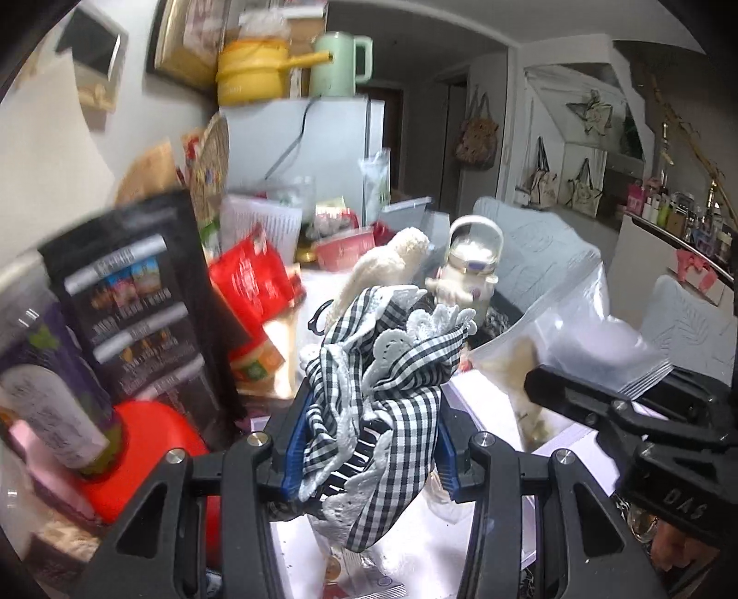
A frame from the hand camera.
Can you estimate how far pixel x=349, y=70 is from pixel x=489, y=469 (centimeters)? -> ~97.9 centimetres
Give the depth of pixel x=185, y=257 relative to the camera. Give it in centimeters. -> Its depth is about 18.2 centimetres.
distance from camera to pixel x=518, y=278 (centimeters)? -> Roughly 62.2 centimetres.
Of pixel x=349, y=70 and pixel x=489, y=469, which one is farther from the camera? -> It would be pixel x=349, y=70.
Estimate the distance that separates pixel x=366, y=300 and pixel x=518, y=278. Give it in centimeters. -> Around 64.9 centimetres, point to point.
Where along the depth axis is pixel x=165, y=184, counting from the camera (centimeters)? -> It's 15.9 centimetres away.
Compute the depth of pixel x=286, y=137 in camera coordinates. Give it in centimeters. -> Looks like 69.7 centimetres.
